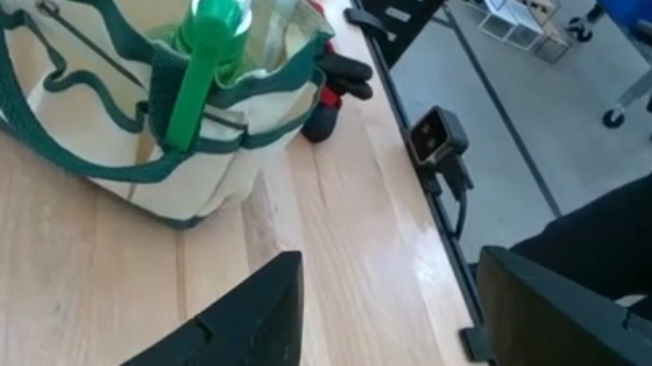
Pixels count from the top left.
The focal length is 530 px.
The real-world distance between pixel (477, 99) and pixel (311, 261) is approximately 266.0 cm.
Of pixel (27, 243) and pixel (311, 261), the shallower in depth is pixel (27, 243).
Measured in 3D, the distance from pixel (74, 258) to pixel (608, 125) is 391.0 cm.
